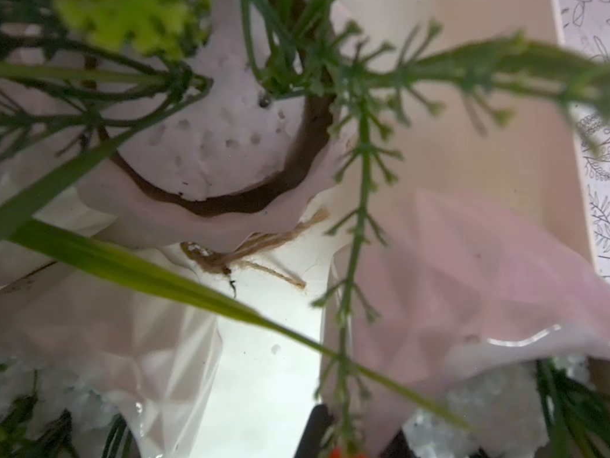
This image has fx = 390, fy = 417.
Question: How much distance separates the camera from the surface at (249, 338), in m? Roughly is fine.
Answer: approximately 0.20 metres

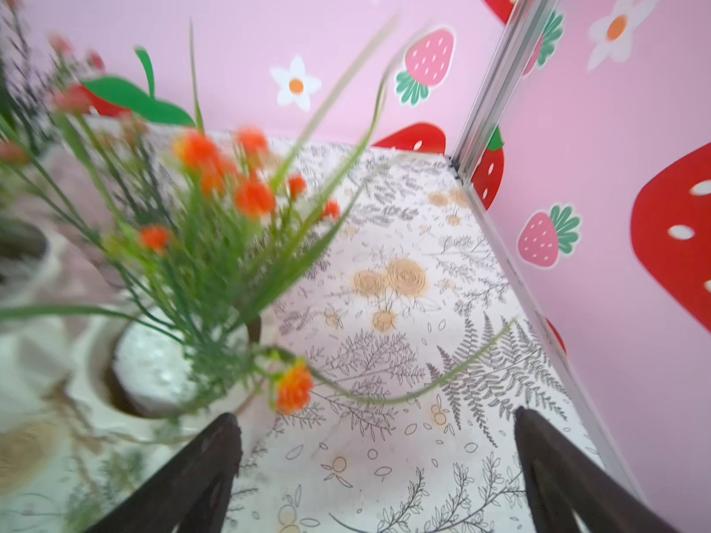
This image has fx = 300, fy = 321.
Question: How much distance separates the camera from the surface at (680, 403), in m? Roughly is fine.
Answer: approximately 0.22 metres

